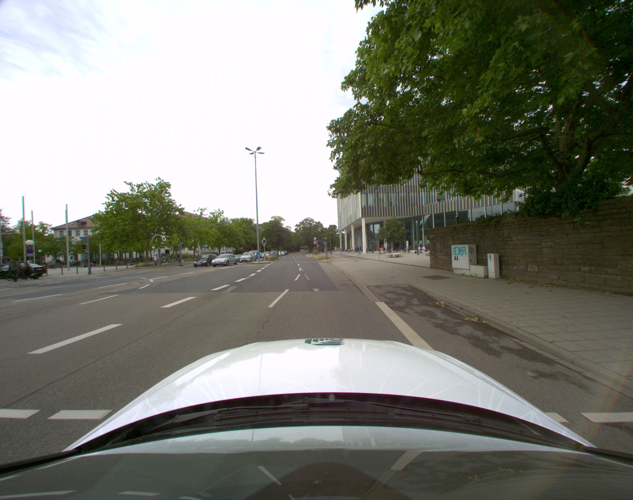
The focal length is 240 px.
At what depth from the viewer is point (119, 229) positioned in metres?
28.9

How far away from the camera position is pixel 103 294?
905 cm

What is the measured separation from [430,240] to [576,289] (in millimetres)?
7808

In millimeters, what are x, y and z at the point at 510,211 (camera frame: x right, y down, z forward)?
(6991, -1344, 8731)

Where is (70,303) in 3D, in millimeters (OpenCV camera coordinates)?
(-7834, 1693, 7399)

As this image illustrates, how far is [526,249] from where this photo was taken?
26.3ft

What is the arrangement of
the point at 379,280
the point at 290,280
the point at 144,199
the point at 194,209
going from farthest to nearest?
the point at 194,209, the point at 144,199, the point at 290,280, the point at 379,280

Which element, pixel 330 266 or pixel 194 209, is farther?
pixel 194 209

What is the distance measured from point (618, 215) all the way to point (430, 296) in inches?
185

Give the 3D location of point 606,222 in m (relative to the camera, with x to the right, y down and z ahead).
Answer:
(7.13, -0.64, 5.92)

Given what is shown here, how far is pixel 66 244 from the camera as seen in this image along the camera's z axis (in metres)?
44.8

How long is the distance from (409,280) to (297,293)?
4.84 metres

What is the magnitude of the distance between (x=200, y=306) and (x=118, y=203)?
3429cm

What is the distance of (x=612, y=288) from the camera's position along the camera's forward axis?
19.2 feet

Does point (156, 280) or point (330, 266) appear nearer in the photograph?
point (156, 280)

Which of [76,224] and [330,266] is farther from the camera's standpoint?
[76,224]

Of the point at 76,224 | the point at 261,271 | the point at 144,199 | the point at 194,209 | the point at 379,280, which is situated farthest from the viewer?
the point at 76,224

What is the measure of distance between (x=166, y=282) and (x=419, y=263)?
1599cm

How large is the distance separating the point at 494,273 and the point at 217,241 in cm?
5764

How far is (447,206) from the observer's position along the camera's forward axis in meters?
49.5

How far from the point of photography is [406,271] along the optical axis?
13.2 meters

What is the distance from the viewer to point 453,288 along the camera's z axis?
7694 mm

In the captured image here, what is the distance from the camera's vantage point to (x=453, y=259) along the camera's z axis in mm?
11220
